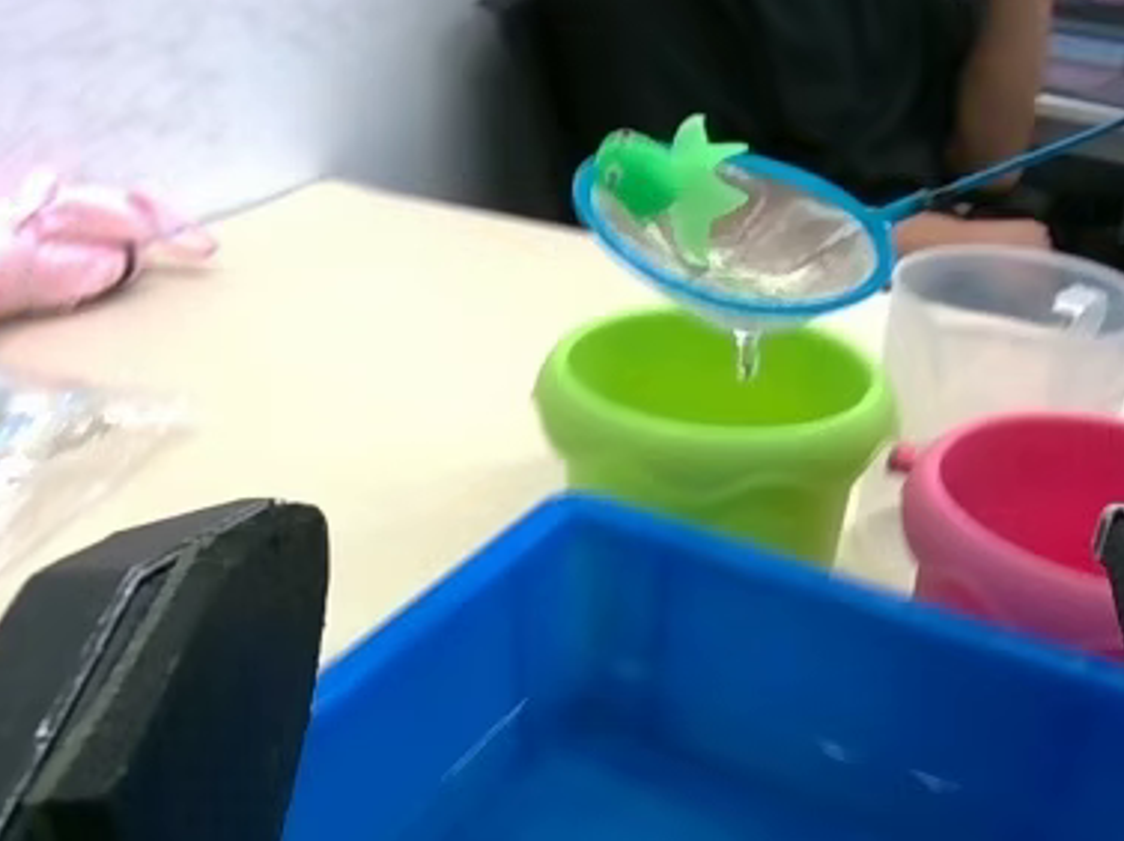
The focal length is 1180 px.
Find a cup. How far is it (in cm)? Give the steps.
Position in the image: (657, 424)
Edges: (546, 362), (865, 462)
Size in pixels = √((865 − 546)² + (462 − 362)²) = 334 px
Real size ≈ 10.4 cm
Distance from the camera = focal length × real size / size in pixels = 1180 × 10.4 / 334 = 36.7 cm
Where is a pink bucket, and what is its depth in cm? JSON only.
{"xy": [1006, 499], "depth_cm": 36.1}
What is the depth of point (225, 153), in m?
0.747
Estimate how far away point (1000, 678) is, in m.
0.276
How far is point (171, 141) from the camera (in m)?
0.711
